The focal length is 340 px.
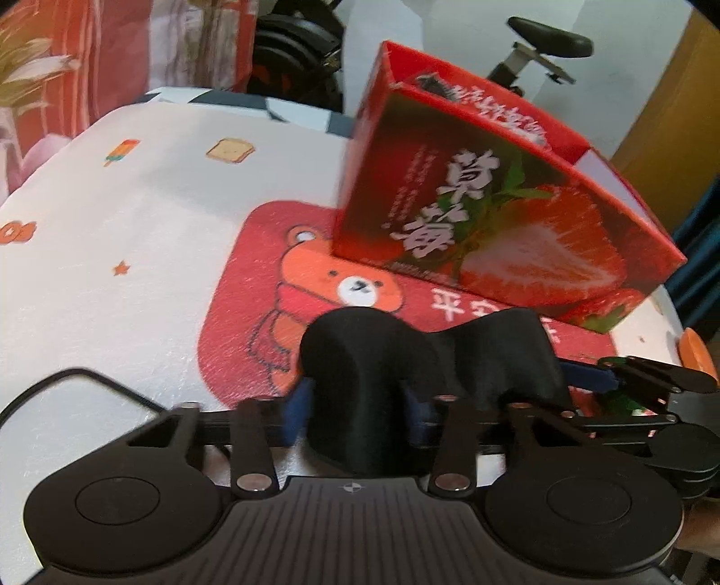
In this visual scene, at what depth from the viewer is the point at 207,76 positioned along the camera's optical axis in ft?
1.602

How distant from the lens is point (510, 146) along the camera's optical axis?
0.520 ft

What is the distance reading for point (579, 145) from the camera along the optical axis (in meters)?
0.336

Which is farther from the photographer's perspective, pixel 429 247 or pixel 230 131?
pixel 230 131

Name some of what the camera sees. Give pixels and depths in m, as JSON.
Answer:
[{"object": "bear mat", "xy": [252, 324], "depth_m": 0.189}]

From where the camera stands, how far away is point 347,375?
13.8 centimetres

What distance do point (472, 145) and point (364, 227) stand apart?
88 mm

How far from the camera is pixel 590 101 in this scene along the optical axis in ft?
2.106

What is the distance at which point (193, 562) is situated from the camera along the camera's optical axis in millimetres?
35

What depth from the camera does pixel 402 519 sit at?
0.160 feet

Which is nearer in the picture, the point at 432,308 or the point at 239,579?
the point at 239,579

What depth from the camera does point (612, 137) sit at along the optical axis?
1.849 ft

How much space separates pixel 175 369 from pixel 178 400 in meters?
0.018

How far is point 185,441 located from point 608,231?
27.0cm

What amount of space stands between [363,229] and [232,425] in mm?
162

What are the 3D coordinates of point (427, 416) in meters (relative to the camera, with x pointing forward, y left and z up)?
(0.097, -0.023, -0.035)

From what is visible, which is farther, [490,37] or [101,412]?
[490,37]

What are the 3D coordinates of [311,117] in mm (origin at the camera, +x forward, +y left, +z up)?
(391, 55, 242)
